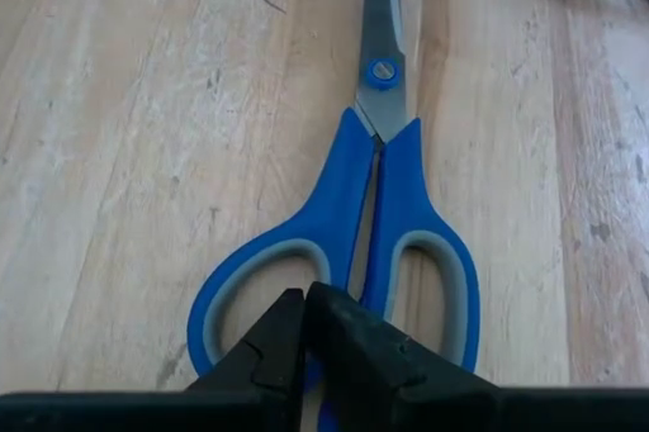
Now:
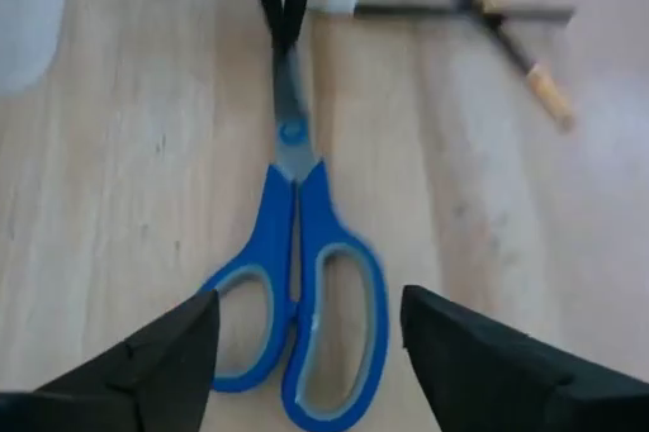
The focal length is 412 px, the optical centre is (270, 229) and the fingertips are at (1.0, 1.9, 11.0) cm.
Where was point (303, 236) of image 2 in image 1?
[379, 209]
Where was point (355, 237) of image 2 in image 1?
[451, 228]
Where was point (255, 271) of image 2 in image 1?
[307, 247]
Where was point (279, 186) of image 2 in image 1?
[356, 136]
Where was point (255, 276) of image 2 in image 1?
[306, 252]
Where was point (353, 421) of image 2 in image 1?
out of view
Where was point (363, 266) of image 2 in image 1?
[456, 268]
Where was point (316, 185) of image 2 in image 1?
[406, 147]
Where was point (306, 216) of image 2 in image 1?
[386, 186]
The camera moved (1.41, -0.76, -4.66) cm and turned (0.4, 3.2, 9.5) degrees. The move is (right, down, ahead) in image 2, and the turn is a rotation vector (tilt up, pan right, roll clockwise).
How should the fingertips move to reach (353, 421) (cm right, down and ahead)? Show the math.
In image 1: out of view, so can't triangulate
Depth by eye ≈ 14.8 cm
Right of the camera = (x − centre x) × depth ÷ focal length = (353 − 270) × 14.8 ÷ 412 = 3.0 cm
Down from the camera = (y − centre y) × depth ÷ focal length = (421 − 229) × 14.8 ÷ 412 = 6.9 cm
From the fingertips = (right, down, depth) − fingertips = (3.0, 6.9, 14.8) − (1.0, 1.9, 11.0) = (2.0, 5.0, 3.8) cm
Between the fingers? no
